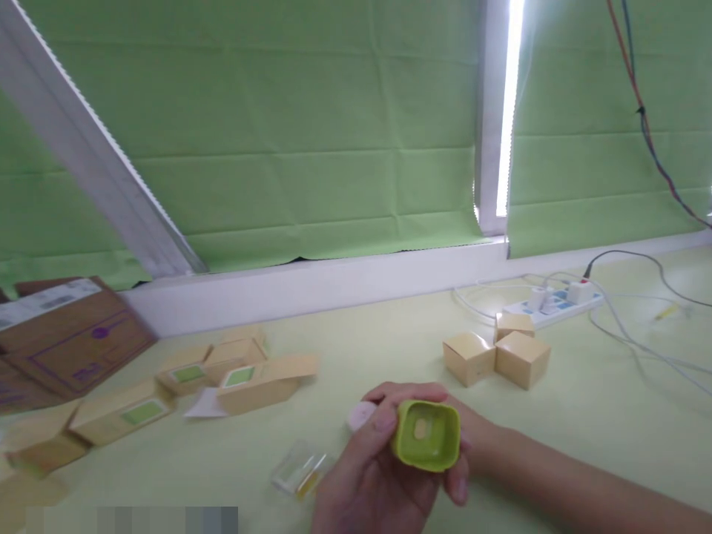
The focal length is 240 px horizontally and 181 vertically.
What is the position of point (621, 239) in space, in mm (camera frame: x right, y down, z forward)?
(755, -107, 547)

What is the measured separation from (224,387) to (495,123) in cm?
81.4

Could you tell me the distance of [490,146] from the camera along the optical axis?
527mm

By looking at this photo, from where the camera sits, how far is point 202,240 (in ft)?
2.155

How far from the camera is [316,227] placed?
63.1cm

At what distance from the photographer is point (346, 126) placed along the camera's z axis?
508 millimetres

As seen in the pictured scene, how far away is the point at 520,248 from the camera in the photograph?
21.86 inches

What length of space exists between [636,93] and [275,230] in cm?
90.8

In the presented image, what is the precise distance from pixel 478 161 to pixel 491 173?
51mm

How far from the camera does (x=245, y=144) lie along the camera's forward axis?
0.537 m

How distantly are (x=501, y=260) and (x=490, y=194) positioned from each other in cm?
23.1

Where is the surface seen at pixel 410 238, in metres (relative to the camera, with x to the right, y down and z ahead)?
(0.150, -0.104, 0.649)

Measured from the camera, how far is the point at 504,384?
284 millimetres

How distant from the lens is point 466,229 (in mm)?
637

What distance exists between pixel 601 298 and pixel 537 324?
6.62 inches

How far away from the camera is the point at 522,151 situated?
1.587 ft

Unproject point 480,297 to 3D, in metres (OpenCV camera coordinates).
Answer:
(0.299, 0.098, 0.533)
